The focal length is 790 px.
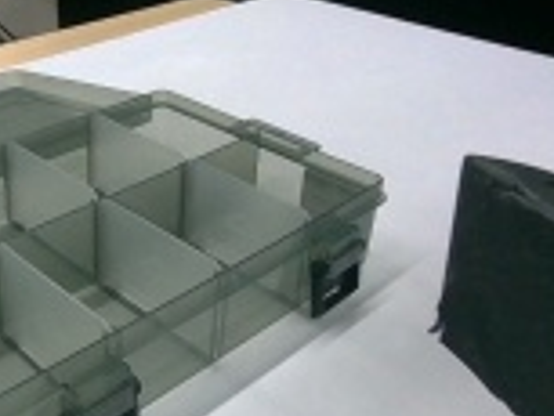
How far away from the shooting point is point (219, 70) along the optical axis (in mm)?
569

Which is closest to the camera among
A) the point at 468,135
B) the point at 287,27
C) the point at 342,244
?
the point at 342,244

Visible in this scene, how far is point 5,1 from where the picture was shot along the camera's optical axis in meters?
1.409

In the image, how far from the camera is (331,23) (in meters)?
0.695

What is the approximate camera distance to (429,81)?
0.578 m

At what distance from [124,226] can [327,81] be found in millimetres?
298

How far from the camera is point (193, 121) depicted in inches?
15.08

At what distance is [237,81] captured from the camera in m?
0.551

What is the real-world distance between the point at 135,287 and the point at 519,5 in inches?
28.77

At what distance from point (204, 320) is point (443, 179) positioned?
21.1 centimetres

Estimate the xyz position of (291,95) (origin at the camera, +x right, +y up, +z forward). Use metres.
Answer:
(0.008, 0.074, 0.529)

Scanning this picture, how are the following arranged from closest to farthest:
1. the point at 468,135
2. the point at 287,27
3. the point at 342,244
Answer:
the point at 342,244 < the point at 468,135 < the point at 287,27

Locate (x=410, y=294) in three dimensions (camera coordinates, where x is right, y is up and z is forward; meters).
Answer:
(0.051, -0.034, 0.341)

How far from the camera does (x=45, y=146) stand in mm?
349

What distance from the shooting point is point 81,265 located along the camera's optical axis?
30.7 centimetres

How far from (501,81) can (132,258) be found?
0.367m

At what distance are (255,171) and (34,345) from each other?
0.136 metres

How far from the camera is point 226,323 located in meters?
0.281

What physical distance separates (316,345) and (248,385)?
0.118ft

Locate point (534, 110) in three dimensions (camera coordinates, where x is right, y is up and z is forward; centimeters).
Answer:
(15.7, 6.3, 54.0)

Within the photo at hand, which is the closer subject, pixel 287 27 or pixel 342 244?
pixel 342 244
